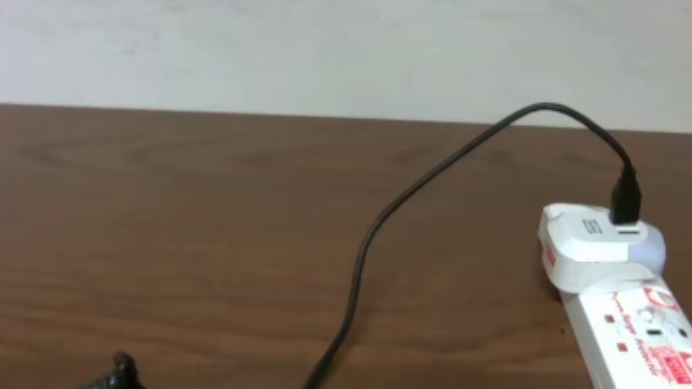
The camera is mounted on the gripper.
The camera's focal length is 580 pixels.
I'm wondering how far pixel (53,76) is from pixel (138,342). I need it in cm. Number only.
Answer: 39.2
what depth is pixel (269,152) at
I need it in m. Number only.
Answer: 0.550
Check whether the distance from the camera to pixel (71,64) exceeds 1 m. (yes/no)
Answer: No.
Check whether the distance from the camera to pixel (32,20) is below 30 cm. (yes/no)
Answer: No.
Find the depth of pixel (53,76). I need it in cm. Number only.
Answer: 62.6
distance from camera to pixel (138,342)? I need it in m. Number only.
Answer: 0.340
